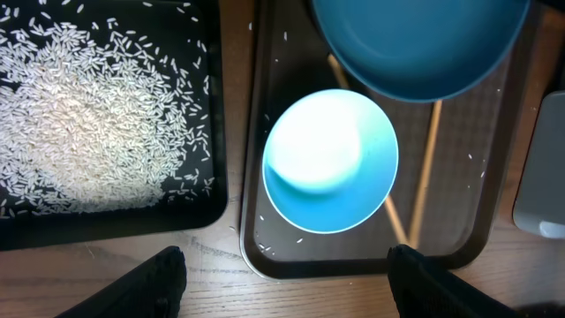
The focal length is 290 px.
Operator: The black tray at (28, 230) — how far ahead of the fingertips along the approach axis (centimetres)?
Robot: Depth-wise, along the approach, the black tray at (28, 230) lies in front of the fingers by 9.9 cm.
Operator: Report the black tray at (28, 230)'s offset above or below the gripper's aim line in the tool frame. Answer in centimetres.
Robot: The up/down offset of the black tray at (28, 230) from the tool axis, in the gripper's own frame, is 7.2 cm down.
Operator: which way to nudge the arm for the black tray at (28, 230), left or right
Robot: Horizontally, the black tray at (28, 230) is offset from the gripper to the left.
